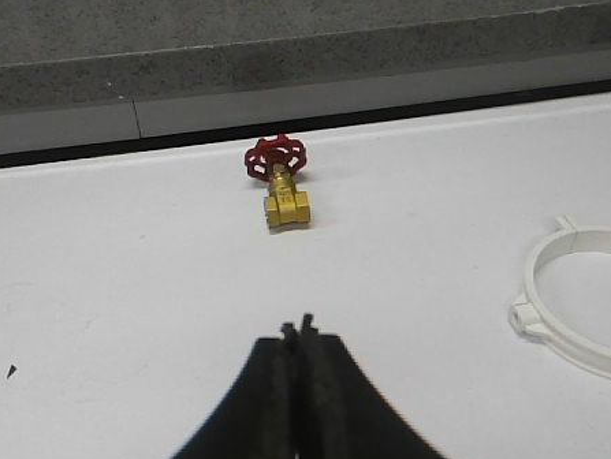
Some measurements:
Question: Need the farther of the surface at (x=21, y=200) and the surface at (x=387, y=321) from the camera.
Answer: The surface at (x=21, y=200).

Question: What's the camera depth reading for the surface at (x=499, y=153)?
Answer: 58.7 cm.

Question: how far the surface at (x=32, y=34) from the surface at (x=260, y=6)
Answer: 19.8 cm.

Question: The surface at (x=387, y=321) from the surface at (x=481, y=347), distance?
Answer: 6.2 cm.

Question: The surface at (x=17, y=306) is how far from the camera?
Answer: 47.1 cm.

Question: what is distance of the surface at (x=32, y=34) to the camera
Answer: 56.9 cm.

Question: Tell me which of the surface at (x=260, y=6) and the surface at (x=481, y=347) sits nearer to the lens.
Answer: The surface at (x=481, y=347).

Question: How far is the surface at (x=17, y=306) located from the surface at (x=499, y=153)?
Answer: 40.7 cm.

